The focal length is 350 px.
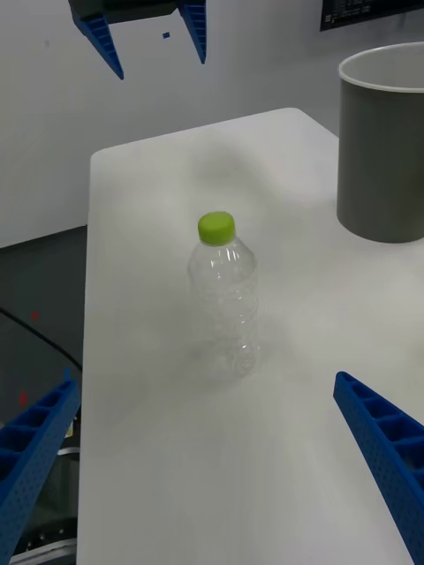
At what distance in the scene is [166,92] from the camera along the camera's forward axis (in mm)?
1648

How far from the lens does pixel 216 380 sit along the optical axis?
1.346 feet

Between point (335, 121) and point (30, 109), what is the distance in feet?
5.316

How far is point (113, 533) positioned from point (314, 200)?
58.8cm

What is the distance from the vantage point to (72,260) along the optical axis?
6.081ft

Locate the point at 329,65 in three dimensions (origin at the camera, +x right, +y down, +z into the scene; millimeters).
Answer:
(628, -1147, 1789)

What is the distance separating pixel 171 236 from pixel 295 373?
0.340 meters

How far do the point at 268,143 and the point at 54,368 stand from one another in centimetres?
115.4

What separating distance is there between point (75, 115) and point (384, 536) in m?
1.822

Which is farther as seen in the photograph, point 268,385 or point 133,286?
point 133,286

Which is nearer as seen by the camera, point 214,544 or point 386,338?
point 214,544

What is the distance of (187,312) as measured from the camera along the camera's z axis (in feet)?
1.622

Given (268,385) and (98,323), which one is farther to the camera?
(98,323)

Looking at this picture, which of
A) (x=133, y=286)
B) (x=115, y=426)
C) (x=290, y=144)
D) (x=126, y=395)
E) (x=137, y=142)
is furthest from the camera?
(x=137, y=142)

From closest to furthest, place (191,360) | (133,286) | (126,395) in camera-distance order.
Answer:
(126,395), (191,360), (133,286)

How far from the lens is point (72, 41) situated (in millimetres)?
1415

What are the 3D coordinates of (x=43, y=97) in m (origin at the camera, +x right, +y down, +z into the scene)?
(-0.728, -0.832, 1.517)

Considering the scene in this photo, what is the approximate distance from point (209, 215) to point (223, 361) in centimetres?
20.4

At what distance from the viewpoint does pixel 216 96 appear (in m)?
1.731

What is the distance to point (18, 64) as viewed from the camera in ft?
4.639

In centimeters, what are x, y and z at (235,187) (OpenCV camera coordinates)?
(5.6, -20.5, 72.6)

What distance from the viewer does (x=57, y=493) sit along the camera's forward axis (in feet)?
2.089

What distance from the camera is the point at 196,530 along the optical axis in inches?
12.01
